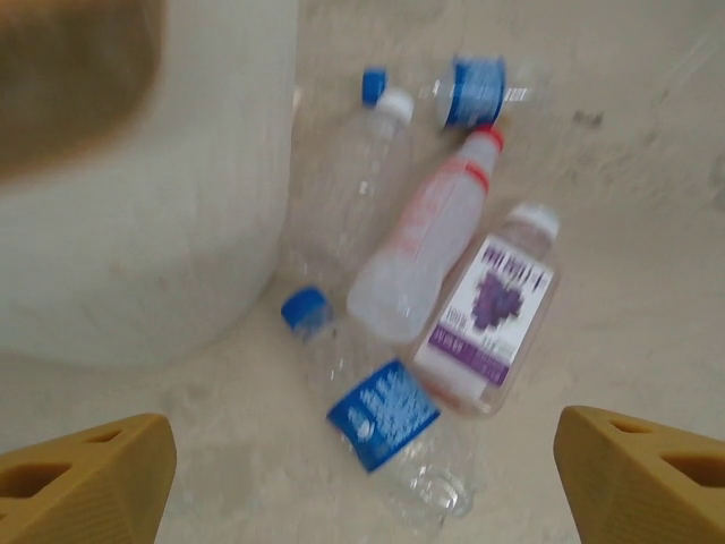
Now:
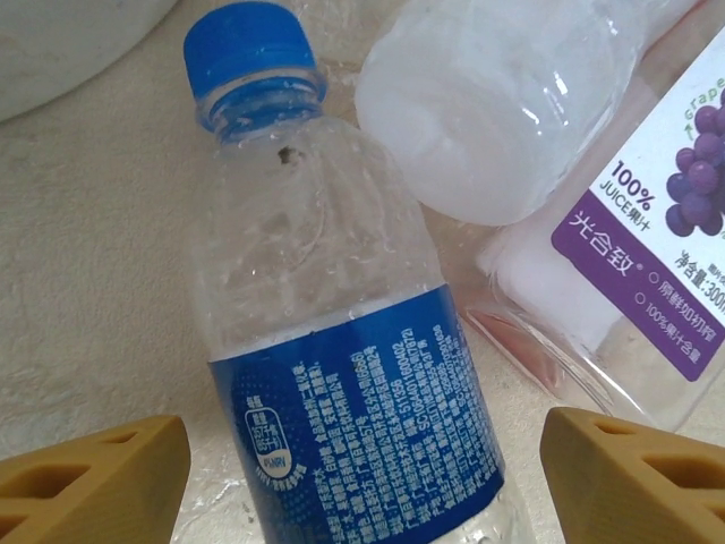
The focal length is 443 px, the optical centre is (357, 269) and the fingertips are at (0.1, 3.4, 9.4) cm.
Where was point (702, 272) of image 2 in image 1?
[494, 343]
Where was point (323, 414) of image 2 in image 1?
[373, 406]
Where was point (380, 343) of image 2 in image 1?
[382, 380]
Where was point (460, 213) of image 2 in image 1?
[394, 339]
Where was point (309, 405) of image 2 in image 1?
[367, 405]
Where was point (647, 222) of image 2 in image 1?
[466, 328]
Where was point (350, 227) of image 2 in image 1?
[362, 349]
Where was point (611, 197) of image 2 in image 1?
[449, 321]
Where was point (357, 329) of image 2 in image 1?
[374, 377]
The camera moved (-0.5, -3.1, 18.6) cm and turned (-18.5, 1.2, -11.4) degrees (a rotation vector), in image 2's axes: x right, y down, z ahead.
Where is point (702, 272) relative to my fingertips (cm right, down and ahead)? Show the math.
Same point in image 1: (494, 343)
Lens distortion: small
Without the rotation = (494, 343) rotated by (18.5, -1.2, 11.4) degrees = (480, 224)
Disparity in x = 480 - 702 = -222 px
Pixels from centre = 480 - 357 = 123 px
Depth = (focal length * move right - pixels from centre * move ahead) / disparity = (443 * (-0.5) - 123 * 18.6) / (-222) = (-221.5 - 2287.8) / (-222) = -2509.3 / (-222) = 11.3 cm
Right of the camera = (x - centre x) * depth / focal length = (702 - 357) * 11.3 / 443 = 8.8 cm
Down from the camera = (y - centre y) * depth / focal length = (272 - 269) * 11.3 / 443 = 0.1 cm
Offset = (right, down, depth) - fingertips = (8.8, 0.1, 11.3) - (0.1, 3.4, 9.4) = (8.7, -3.3, 1.9) cm
Between the fingers? no
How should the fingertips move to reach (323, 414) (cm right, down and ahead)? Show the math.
Same point in image 1: (373, 406)
Lens distortion: small
Without the rotation = (373, 406) rotated by (18.5, -1.2, 11.4) degrees = (351, 259)
Disparity in y = 259 - 414 = -155 px
Pixels from centre = 259 - 269 = -10 px
Depth = (focal length * move down - pixels from centre * move ahead) / disparity = (443 * (-3.1) - (-10) * 18.6) / (-155) = (-1373.3 - (-186)) / (-155) = -1187.3 / (-155) = 7.7 cm
Right of the camera = (x - centre x) * depth / focal length = (323 - 357) * 7.7 / 443 = -0.6 cm
Down from the camera = (y - centre y) * depth / focal length = (414 - 269) * 7.7 / 443 = 2.5 cm
Offset = (right, down, depth) - fingertips = (-0.6, 2.5, 7.7) - (0.1, 3.4, 9.4) = (-0.7, -0.9, -1.7) cm
Between the fingers? maybe
